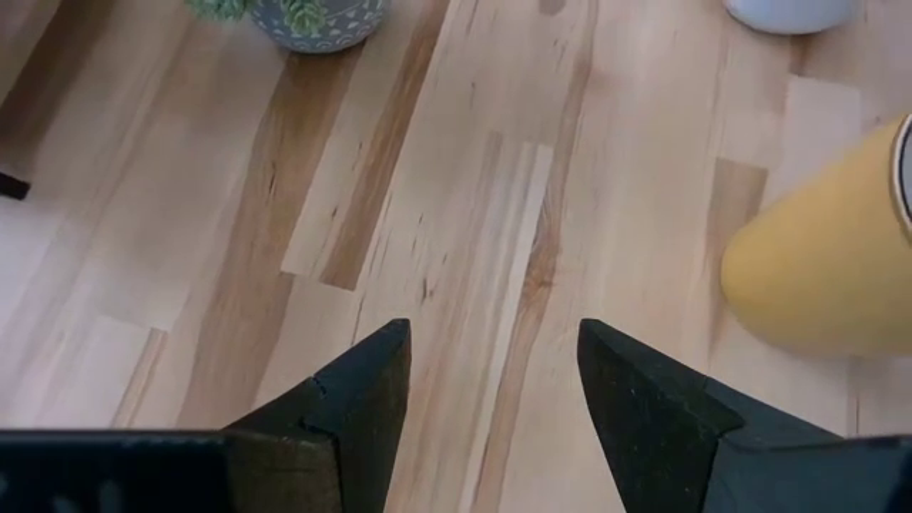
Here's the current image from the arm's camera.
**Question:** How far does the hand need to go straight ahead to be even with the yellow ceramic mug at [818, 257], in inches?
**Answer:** Close to 2.8 inches.

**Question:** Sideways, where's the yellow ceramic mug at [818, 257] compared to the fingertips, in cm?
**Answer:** Approximately 13.0 centimeters to the right.

